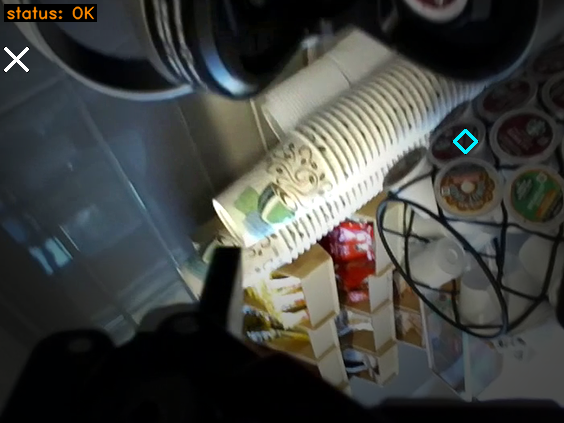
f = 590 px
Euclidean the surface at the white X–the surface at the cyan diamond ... 44 centimetres.
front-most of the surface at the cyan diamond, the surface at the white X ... The surface at the cyan diamond.
